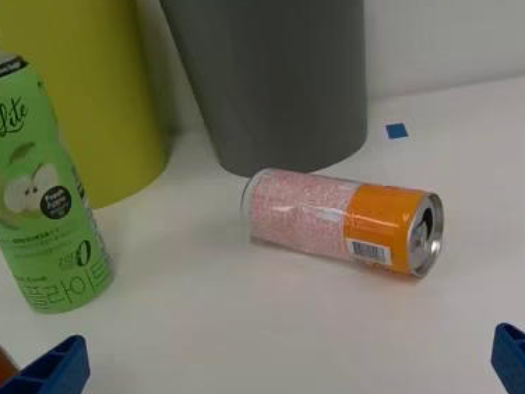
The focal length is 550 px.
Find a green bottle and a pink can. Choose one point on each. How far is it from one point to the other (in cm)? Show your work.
Green bottle: pixel (30, 179), depth ≈ 33.5 cm
Pink can: pixel (342, 221), depth ≈ 34.8 cm
Gap across the image ≈ 19.5 cm
Depth gap = 34.8 - 33.5 = 1.3 cm
Straight-line distance = √(gap across the image² + depth gap²) = √(19.5² + 1.3²) = 19.5 cm
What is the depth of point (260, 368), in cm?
30.0
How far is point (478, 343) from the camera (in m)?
0.29
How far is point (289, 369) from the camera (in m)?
0.30
